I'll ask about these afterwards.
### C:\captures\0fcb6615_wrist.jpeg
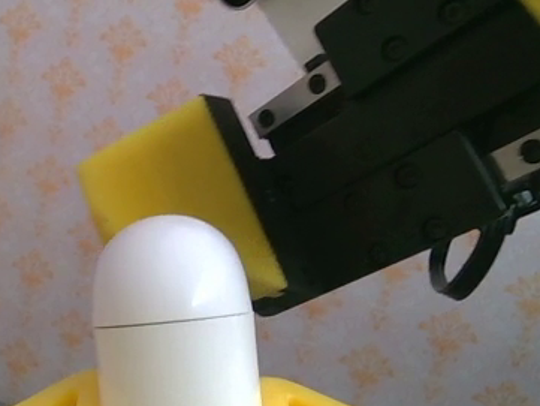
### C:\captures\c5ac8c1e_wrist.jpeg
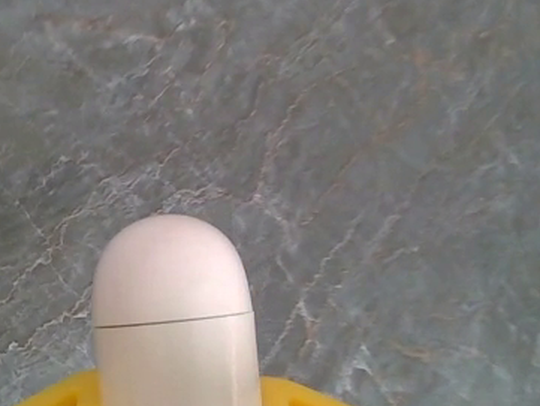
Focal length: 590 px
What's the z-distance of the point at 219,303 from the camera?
7.0 cm

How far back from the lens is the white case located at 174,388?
6.7 cm

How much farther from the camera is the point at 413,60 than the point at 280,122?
7.9 cm

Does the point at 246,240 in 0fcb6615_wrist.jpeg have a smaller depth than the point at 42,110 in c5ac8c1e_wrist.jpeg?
Yes

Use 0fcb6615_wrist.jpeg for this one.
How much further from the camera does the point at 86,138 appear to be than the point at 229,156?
54.7 cm

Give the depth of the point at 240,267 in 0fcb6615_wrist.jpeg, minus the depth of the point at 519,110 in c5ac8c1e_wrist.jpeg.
-30.2 cm

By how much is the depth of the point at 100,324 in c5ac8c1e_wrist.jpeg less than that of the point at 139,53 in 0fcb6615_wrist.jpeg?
60.7 cm

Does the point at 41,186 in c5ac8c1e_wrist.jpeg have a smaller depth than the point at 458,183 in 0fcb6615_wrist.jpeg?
No

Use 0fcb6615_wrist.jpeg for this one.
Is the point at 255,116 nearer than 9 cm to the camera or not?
No

